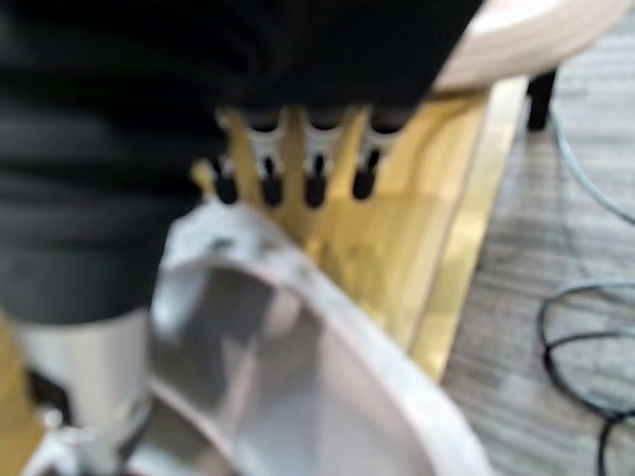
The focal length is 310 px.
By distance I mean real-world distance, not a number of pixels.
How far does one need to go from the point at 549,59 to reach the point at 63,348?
0.246 m

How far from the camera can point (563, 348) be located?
37.3cm

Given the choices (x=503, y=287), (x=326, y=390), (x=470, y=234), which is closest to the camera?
(x=326, y=390)

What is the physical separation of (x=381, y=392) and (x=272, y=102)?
0.121m

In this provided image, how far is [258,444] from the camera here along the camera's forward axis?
0.179 m

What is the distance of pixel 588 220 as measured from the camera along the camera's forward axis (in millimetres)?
401

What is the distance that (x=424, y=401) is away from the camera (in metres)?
0.128

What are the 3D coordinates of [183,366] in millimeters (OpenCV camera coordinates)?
(-74, 69, 190)

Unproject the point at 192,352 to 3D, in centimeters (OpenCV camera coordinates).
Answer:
(-6.9, 6.1, 19.2)

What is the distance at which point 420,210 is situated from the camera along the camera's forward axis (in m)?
0.177

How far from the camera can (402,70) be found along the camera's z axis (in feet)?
0.250

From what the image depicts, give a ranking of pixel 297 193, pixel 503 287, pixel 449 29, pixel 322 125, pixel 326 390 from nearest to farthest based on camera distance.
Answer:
pixel 449 29 < pixel 322 125 < pixel 326 390 < pixel 297 193 < pixel 503 287

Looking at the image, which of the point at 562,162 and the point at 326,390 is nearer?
the point at 326,390

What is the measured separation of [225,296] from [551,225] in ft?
1.464

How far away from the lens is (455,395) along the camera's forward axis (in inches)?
16.22

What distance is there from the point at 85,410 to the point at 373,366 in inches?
4.07

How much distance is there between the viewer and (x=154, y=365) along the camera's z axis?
18.6 cm

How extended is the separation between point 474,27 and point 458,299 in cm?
25.4

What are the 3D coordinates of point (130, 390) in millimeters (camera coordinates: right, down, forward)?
(-47, 37, 85)

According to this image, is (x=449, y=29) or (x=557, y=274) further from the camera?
(x=557, y=274)

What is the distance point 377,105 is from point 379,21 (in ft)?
0.095

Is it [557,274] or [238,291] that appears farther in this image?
[557,274]

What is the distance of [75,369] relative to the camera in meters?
0.074
